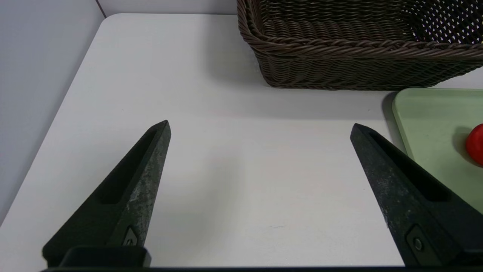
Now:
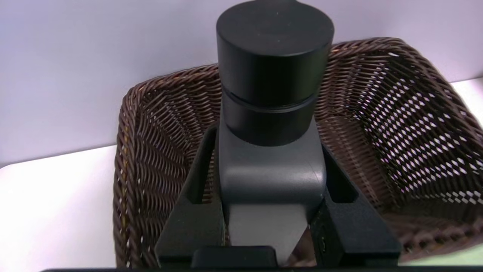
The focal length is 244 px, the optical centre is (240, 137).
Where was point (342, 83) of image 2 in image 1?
out of view
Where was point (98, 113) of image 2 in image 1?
out of view
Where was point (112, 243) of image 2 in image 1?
[196, 69]
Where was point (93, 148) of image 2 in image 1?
[183, 13]
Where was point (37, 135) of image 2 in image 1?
out of view
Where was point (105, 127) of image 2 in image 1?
out of view
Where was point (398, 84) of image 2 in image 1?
out of view
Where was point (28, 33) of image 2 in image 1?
out of view
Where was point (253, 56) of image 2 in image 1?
moved
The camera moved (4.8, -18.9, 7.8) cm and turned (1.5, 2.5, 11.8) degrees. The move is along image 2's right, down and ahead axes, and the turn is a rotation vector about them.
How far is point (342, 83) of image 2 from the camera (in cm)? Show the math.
Same point in image 1: out of view, so can't triangulate
Estimated depth ≈ 27.9 cm
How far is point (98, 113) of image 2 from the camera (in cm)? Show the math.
Same point in image 1: out of view, so can't triangulate
Estimated depth ≈ 28.1 cm
